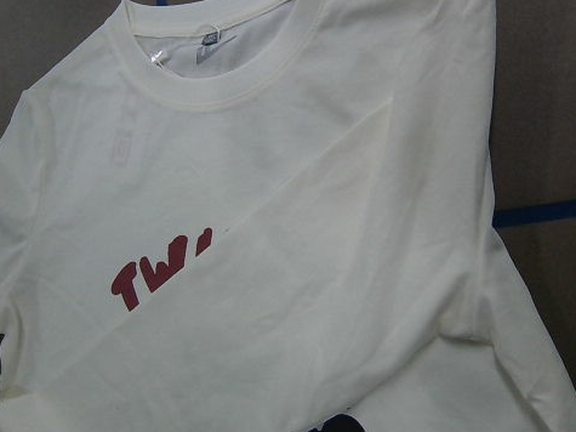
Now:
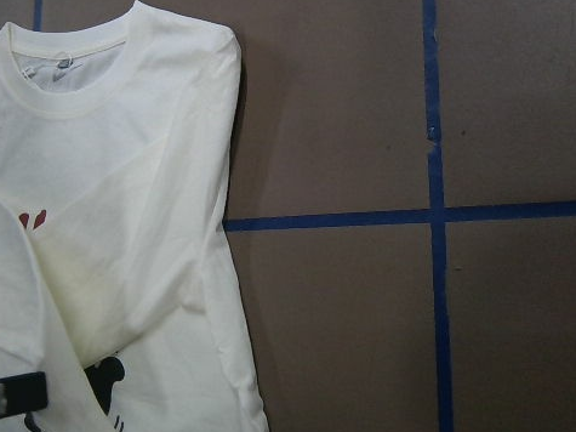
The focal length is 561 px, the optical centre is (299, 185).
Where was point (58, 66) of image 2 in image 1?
[203, 42]
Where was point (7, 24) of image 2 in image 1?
[123, 3]
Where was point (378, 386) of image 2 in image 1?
out of view
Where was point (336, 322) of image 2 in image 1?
out of view
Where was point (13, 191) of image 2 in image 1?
[161, 209]
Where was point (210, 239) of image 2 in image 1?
[486, 242]
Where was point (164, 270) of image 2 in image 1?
[416, 290]
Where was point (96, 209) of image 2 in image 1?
[287, 219]
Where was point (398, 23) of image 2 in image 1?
out of view
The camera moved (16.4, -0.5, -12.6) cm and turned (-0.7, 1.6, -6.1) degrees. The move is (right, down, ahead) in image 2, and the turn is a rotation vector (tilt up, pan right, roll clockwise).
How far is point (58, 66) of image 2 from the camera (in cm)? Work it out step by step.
Same point in image 1: (203, 42)
Lens distortion: small
Corrected for the turn = (203, 42) rotated by (0.7, -1.6, 6.1) degrees = (203, 24)
Disparity in x = 203 - 58 = 145 px
Pixels from centre = 203 - 299 = -96 px
Depth = (focal length * move right - pixels from centre * move ahead) / disparity = (561 * 16.4 - (-96) * (-12.6)) / 145 = (9200.4 - 1209.6) / 145 = 7990.8 / 145 = 55.1 cm
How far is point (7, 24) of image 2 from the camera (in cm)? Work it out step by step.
Same point in image 1: (123, 3)
Lens distortion: small
Corrected for the turn = (123, 3) rotated by (0.7, -1.6, 6.1) degrees = (126, -25)
Disparity in x = 126 - 7 = 119 px
Pixels from centre = 126 - 299 = -173 px
Depth = (focal length * move right - pixels from centre * move ahead) / disparity = (561 * 16.4 - (-173) * (-12.6)) / 119 = (9200.4 - 2179.8) / 119 = 7020.6 / 119 = 59.0 cm
